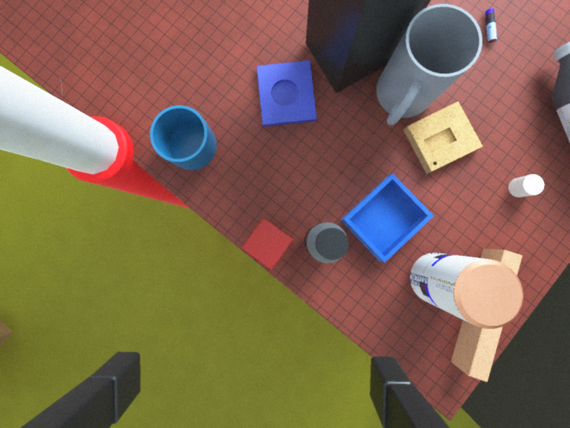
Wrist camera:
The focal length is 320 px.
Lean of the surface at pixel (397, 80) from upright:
0°
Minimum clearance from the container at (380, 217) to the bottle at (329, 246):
0.018 m
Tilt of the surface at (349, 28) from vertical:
0°
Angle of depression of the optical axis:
86°
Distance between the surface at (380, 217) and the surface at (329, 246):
0.157 m
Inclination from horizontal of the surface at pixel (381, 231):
0°
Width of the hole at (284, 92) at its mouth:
0.037 m
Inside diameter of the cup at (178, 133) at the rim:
0.064 m
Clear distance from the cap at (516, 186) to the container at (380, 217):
0.119 m
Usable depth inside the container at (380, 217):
0.022 m
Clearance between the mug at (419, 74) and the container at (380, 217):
0.060 m
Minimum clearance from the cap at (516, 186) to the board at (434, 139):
0.063 m
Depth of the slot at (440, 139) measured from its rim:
0.006 m
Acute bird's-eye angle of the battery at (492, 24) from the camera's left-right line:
88°
